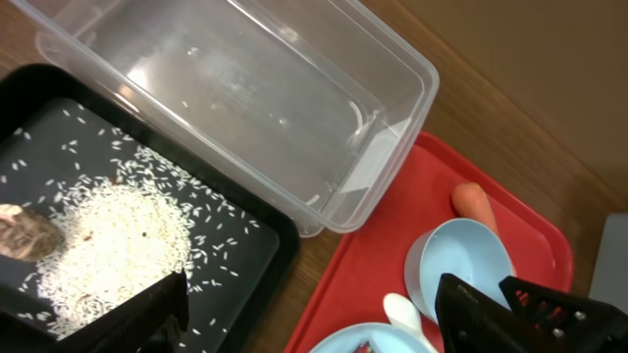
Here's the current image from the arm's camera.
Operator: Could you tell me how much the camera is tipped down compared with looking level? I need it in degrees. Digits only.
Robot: 68
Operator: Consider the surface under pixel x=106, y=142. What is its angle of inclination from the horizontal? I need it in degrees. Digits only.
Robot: 0
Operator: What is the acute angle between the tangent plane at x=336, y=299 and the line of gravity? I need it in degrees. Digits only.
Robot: 90
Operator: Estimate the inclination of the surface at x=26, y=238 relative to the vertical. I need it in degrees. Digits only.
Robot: 79
